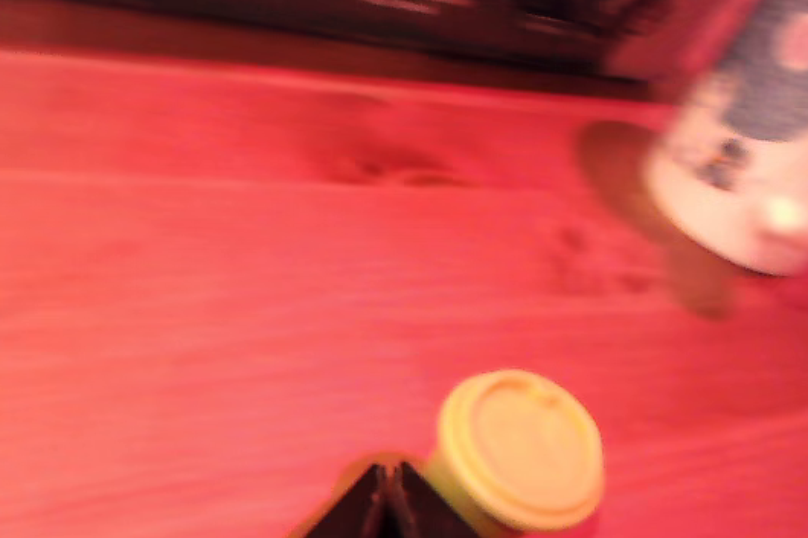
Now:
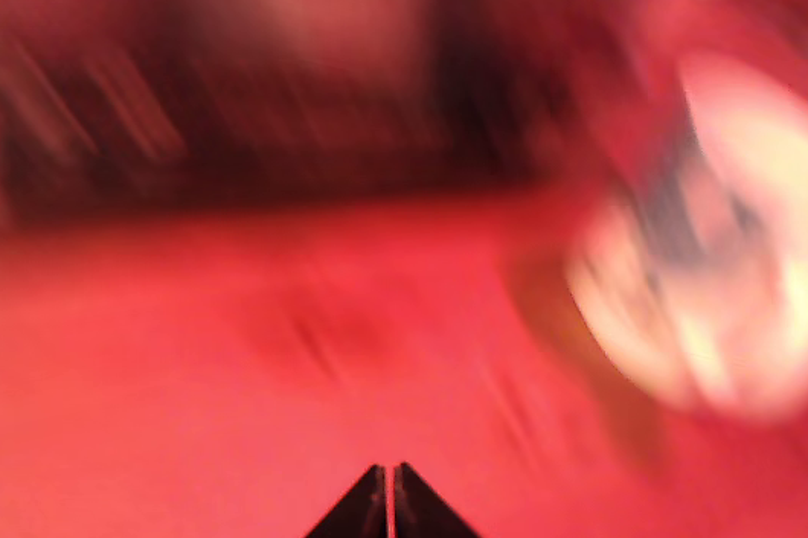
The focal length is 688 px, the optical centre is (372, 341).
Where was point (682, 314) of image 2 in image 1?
[755, 142]
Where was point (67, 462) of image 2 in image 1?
[83, 192]
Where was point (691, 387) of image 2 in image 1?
[757, 232]
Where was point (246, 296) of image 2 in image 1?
[283, 90]
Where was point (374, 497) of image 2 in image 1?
on the gripper
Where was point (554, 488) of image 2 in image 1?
[602, 310]
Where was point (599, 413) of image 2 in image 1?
[654, 256]
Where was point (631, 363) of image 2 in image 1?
[692, 211]
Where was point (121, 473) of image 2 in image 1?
[139, 212]
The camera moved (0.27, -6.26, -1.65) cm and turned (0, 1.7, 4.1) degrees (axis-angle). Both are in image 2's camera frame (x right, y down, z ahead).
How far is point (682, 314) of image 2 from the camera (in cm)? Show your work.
In image 1: (755, 142)
Lens distortion: small
Without the rotation = (755, 142) rotated by (0, -1.7, -4.1) degrees = (714, 119)
Parallax in y = 119 − 314 = -195 px
Pixels from centre = 119 − 341 = -222 px
Depth = (focal length × move down − pixels from centre × move ahead) / parallax = (688 × (-6.26) − (-222) × (-1.65)) / (-195) = (-4306.88 − 366.3) / (-195) = -4673.18 / (-195) = 24.0 cm
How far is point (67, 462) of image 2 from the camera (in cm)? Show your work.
In image 1: (83, 192)
Lens distortion: small
Without the rotation = (83, 192) rotated by (0, -1.7, -4.1) degrees = (49, 212)
Parallax in y = 212 − 462 = -250 px
Pixels from centre = 212 − 341 = -129 px
Depth = (focal length × move down − pixels from centre × move ahead) / parallax = (688 × (-6.26) − (-129) × (-1.65)) / (-250) = (-4306.88 − 212.85) / (-250) = -4519.73 / (-250) = 18.1 cm
